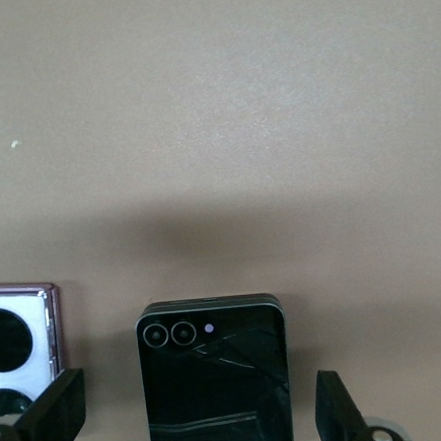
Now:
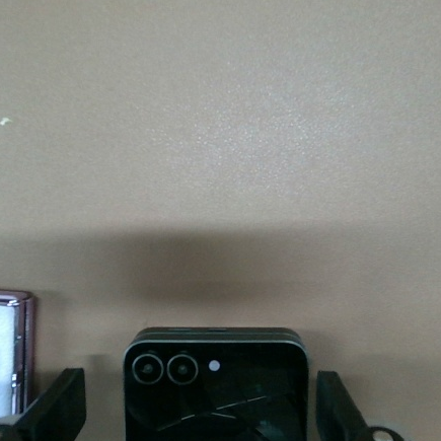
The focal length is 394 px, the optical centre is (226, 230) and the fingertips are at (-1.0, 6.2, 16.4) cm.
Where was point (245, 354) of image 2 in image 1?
[234, 316]
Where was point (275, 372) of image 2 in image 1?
[259, 329]
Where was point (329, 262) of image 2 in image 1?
[311, 228]
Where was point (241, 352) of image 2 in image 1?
[230, 315]
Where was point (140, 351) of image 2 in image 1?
[148, 322]
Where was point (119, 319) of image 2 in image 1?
[129, 297]
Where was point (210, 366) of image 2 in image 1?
[206, 329]
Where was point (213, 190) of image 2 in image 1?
[202, 175]
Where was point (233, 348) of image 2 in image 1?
[223, 313]
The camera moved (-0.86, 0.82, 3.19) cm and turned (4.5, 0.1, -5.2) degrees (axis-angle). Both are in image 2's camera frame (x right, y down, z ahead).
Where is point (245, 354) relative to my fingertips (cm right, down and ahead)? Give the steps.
Match in image 1: (234, 316)
Lens distortion: small
Without the rotation = (234, 316) rotated by (-4.5, -0.1, 5.2) degrees = (224, 349)
Parallax in x = 224 − 245 = -21 px
Pixels from centre = 224 − 226 = -2 px
Depth = (focal length × move right − pixels from centre × move ahead) / parallax = (394 × (-0.86) − (-2) × 3.19) / (-21) = (-338.84 − (-6.38)) / (-21) = -332.46 / (-21) = 15.8 cm
Right of the camera = (x − centre x) × depth / focal length = (245 − 226) × 15.8 / 394 = 0.8 cm
Down from the camera = (y − centre y) × depth / focal length = (354 − 230) × 15.8 / 394 = 5.0 cm
Offset = (right, down, depth) − fingertips = (0.8, 5.0, 15.8) − (-1.0, 6.2, 16.4) = (1.8, -1.2, -0.6) cm
Between the fingers? maybe
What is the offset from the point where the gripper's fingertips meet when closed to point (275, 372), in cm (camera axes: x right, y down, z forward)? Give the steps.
Match in image 1: (259, 329)
Lens distortion: small
Without the rotation = (259, 329) rotated by (-4.5, -0.1, 5.2) degrees = (248, 365)
Parallax in x = 248 − 275 = -27 px
Pixels from centre = 248 − 226 = 22 px
Depth = (focal length × move right − pixels from centre × move ahead) / parallax = (394 × (-0.86) − 22 × 3.19) / (-27) = (-338.84 − 70.18) / (-27) = -409.02 / (-27) = 15.1 cm
Right of the camera = (x − centre x) × depth / focal length = (275 − 226) × 15.1 / 394 = 1.9 cm
Down from the camera = (y − centre y) × depth / focal length = (372 − 230) × 15.1 / 394 = 5.4 cm
Offset = (right, down, depth) − fingertips = (1.9, 5.4, 15.1) − (-1.0, 6.2, 16.4) = (2.9, -0.8, -1.3) cm
Between the fingers? maybe
